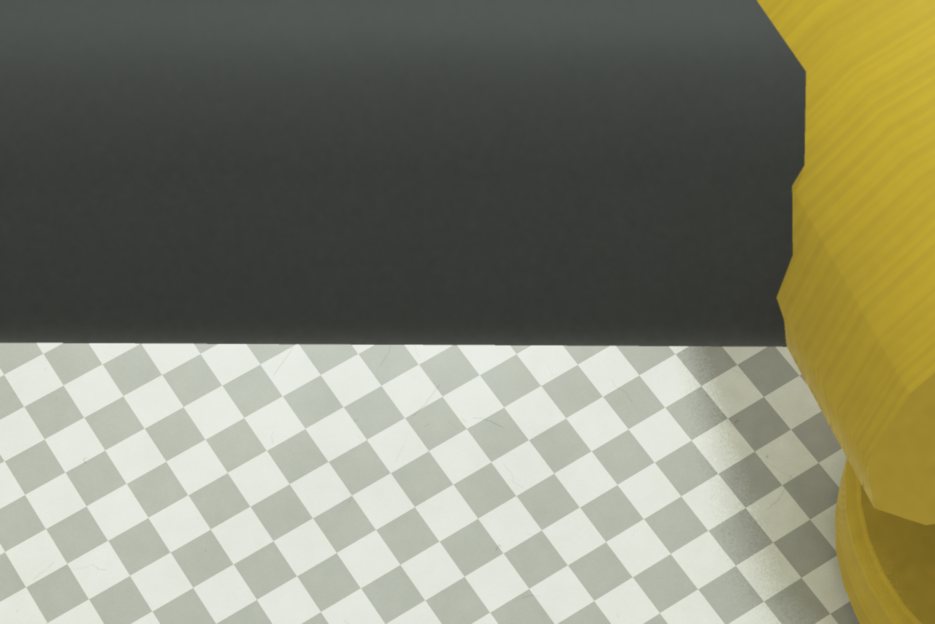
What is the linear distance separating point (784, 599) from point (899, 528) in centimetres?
4.7

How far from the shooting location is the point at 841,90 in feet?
1.424

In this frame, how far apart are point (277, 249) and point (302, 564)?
0.259 meters

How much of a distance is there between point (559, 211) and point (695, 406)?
291 mm

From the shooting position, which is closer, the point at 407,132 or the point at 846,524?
the point at 407,132

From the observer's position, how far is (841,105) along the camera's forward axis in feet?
1.423

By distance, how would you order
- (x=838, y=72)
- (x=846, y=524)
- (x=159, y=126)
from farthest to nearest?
(x=846, y=524) → (x=159, y=126) → (x=838, y=72)

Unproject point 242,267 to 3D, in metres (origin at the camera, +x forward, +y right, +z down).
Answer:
(0.468, -0.047, -0.009)

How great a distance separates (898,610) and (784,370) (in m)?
0.108

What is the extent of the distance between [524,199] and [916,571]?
0.262m

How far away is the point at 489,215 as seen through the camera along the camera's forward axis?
1.488 ft

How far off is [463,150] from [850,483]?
0.887ft

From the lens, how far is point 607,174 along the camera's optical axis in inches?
17.57

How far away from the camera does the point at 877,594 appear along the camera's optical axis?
2.174 ft

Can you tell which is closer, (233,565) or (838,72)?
(838,72)

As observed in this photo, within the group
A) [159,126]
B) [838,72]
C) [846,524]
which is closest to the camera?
[838,72]

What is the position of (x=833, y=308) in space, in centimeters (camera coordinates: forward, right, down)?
(43.5, 7.1, -0.1)

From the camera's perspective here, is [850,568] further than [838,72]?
Yes

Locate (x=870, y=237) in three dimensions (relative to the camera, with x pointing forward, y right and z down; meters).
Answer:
(0.426, 0.076, -0.014)

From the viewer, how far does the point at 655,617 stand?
69.4cm

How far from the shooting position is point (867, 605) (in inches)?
26.55

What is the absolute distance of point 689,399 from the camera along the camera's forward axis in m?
0.734

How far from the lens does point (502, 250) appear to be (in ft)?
1.495
